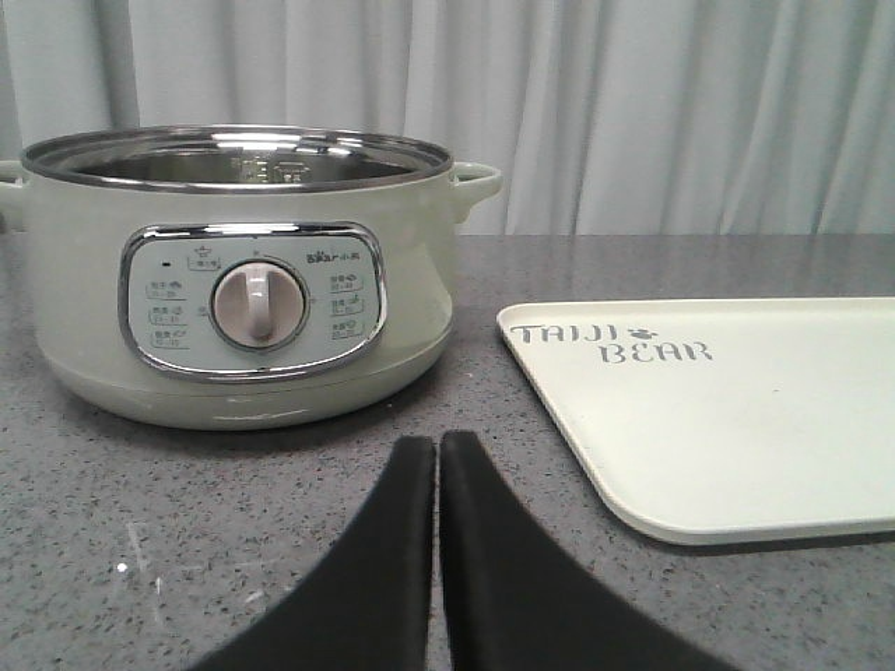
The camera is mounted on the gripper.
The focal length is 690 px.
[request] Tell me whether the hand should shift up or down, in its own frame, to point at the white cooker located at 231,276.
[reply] down
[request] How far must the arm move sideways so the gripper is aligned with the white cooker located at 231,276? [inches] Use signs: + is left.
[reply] +3.3
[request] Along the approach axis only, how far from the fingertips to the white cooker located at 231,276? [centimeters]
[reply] 18.8
